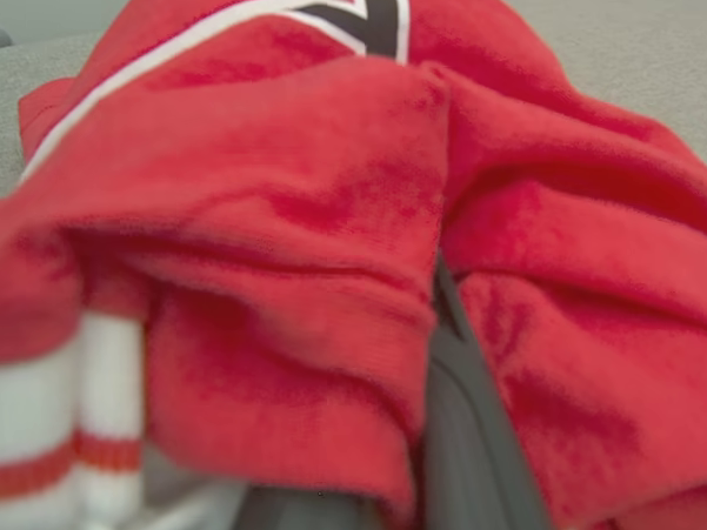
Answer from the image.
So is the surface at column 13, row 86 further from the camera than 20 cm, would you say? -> yes
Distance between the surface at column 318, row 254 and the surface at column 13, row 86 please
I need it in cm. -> Best guess: 29.9 cm.
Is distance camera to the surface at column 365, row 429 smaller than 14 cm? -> yes
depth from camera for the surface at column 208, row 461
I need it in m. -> Approximately 0.070 m.
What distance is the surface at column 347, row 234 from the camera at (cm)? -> Looks like 7.8 cm.
